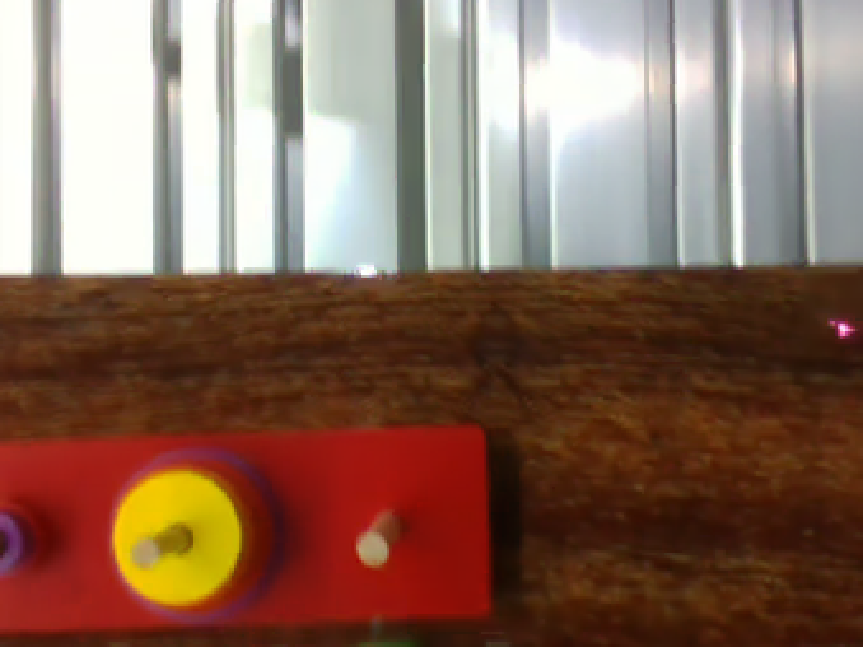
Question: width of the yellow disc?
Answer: 3.7 cm

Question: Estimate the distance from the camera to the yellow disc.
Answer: 32.0 cm

